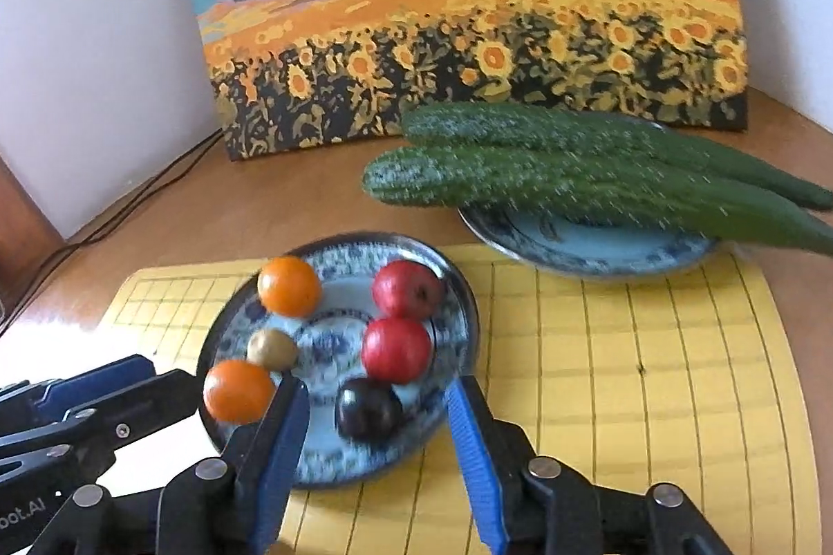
1. How far into the scene is the small brown fruit, counting from the camera?
19.7 cm, roughly.
2. how wide the dark plum is?
I'd estimate 2.7 cm.
3. Can you tell me whether the dark plum or the blue patterned plate is closer to the camera?
That's the dark plum.
